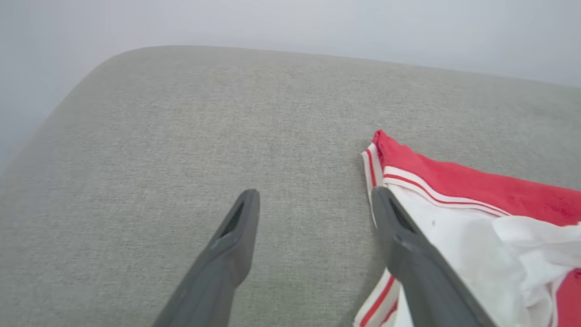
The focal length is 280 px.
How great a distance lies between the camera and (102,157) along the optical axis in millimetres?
269

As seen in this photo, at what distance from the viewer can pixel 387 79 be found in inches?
13.67

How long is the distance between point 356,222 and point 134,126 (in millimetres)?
239

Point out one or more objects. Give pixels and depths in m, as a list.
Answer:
- garment (555, 277): 0.159 m

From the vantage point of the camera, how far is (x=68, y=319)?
184 mm

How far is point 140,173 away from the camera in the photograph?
25.4 cm

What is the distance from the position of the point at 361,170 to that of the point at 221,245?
0.616 feet

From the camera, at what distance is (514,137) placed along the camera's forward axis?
27.3 cm

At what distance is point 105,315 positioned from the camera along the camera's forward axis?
185 millimetres

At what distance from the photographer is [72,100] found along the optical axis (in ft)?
1.106

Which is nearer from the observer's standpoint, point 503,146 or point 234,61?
point 503,146

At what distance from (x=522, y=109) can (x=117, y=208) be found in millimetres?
435

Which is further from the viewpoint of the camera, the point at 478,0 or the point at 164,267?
the point at 478,0

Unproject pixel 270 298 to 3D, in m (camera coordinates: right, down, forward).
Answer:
(-0.013, 0.087, 0.186)

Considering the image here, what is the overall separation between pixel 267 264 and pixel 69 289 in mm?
131

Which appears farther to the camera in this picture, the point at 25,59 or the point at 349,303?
the point at 25,59

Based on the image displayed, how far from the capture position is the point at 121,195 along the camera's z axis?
0.787ft

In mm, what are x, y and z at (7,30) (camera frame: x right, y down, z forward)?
(-534, -249, 532)
